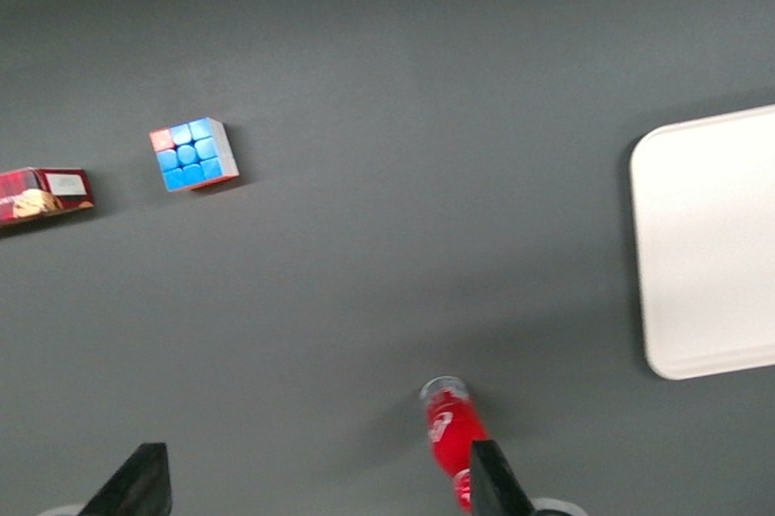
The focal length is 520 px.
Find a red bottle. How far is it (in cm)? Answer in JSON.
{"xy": [451, 430], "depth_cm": 46.7}
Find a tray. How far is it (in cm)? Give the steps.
Position in the image: (708, 246)
Edge pixels: (702, 119), (702, 375)
Apparent span = 375 − 119 = 256 px
True span ≈ 26.7 cm
Depth = focal length × true span / apparent span = 520 × 26.7 / 256 = 54.2 cm
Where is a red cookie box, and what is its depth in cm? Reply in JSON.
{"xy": [3, 202], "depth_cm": 45.8}
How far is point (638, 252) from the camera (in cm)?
53.4
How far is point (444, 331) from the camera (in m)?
0.557
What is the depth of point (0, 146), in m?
0.531
